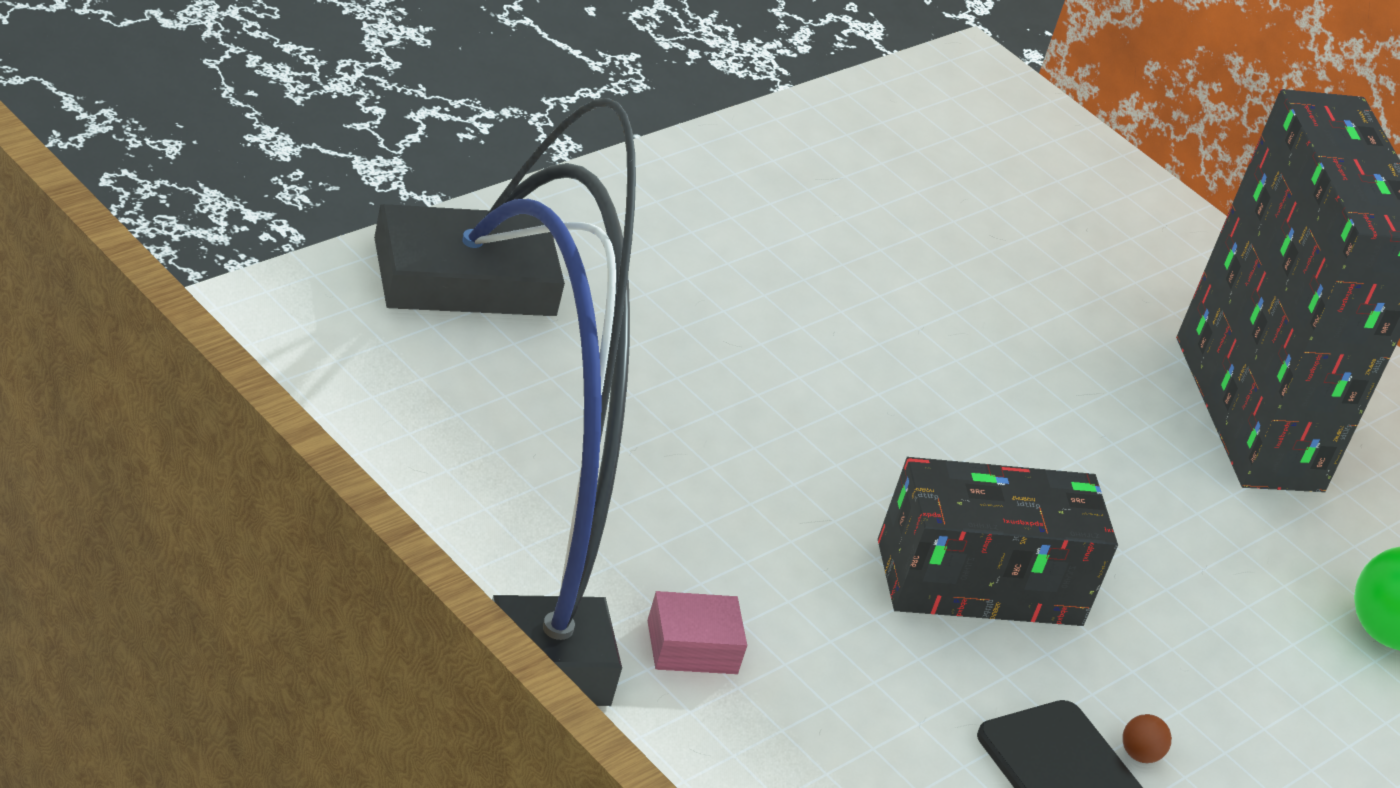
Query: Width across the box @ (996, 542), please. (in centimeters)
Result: I'd put it at 9 cm.
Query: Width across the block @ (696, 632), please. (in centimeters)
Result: I'd put it at 6 cm.
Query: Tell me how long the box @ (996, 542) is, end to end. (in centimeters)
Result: 15 cm or so.
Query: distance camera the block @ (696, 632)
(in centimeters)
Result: The camera is 168 cm from the block @ (696, 632).
